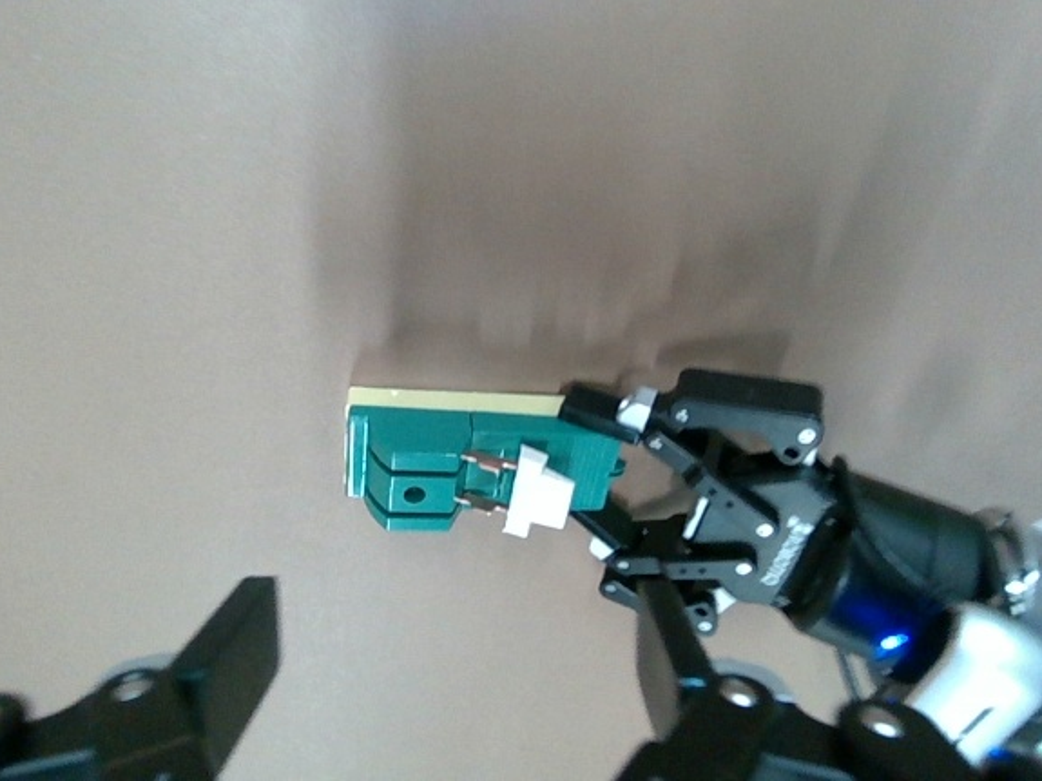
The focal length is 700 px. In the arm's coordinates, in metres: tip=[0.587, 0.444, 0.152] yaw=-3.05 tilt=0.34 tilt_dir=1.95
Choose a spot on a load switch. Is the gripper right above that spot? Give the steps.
Load switch: pixel (542, 493)
Going straight down, the gripper lands at: (444, 333)
Offset right in the picture: about 0.037 m
Offset up in the picture: about -0.056 m
Picture right, in the arm's axes = (cos(yaw), sin(yaw)) = (cos(-3.05), sin(-3.05)) = (-0.996, -0.091)
Picture up, in the arm's axes = (-sin(yaw), cos(yaw)) = (0.091, -0.996)
Move = offset right * picture right + offset up * picture up = 0.037 * (-0.996, -0.091) + (-0.056) * (0.091, -0.996) = (-0.042, 0.052) m
Target = tip + move = (0.587, 0.444) + (-0.042, 0.052) = (0.545, 0.496) m
Distance to move = sqrt((-0.042)^2 + 0.052^2) = 0.067 m
Lined up (within 0.02 m)? 0.067 >= 0.02, so no
